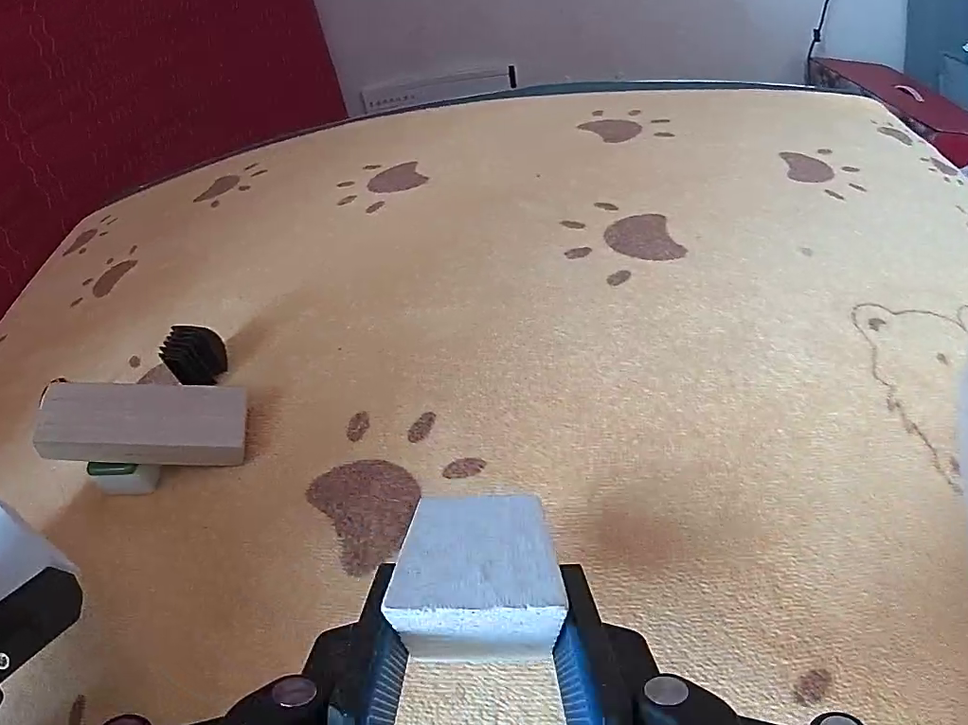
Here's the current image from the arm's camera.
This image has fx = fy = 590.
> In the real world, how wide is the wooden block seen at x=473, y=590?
3.1 cm.
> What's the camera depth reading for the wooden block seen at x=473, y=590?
10.1 cm.
